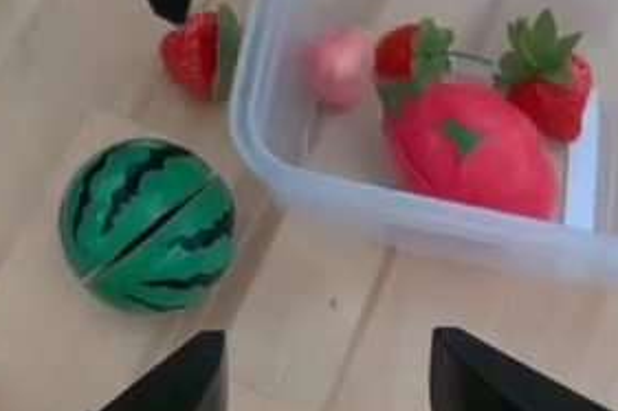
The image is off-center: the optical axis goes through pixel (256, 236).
pos of the green striped ball relative to cam, x forward, y left, z up, in centimetres

(22.7, 3.5, 0.8)

